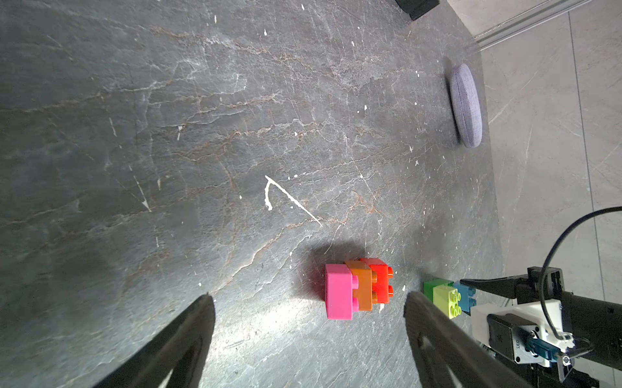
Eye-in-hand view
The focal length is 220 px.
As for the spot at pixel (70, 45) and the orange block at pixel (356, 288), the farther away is the orange block at pixel (356, 288).
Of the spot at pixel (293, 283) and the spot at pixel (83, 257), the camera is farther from the spot at pixel (293, 283).
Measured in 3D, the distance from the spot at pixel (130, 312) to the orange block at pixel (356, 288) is 14.8 cm.
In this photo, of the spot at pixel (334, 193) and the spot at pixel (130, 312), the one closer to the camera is the spot at pixel (130, 312).
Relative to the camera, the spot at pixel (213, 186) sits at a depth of 14.2 cm.
